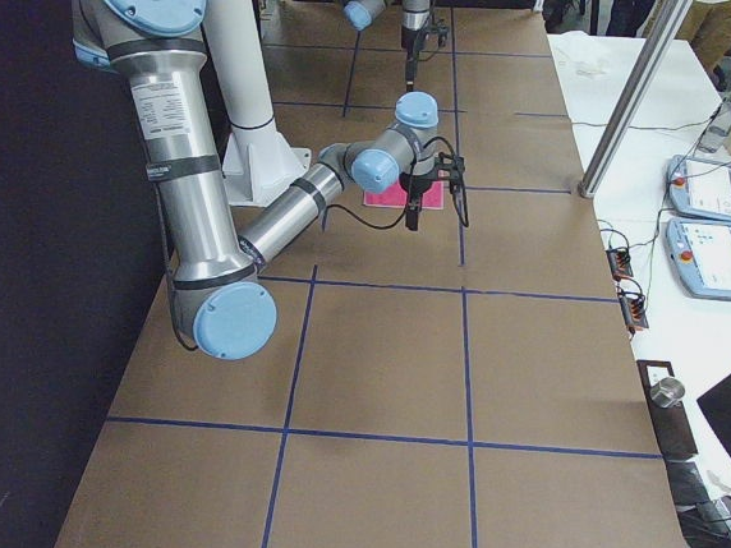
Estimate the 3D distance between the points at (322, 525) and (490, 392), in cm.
45.5
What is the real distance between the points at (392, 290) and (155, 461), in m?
0.669
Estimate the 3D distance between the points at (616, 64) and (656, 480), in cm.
185.2
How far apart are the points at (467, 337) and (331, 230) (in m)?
0.499
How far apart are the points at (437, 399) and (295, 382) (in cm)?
32.6
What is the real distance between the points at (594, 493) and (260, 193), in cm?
115.0
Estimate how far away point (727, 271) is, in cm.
137.3
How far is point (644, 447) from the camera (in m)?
1.000
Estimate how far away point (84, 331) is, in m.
1.086
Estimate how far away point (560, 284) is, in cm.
124.9
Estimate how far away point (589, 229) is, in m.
1.360
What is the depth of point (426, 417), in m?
1.040
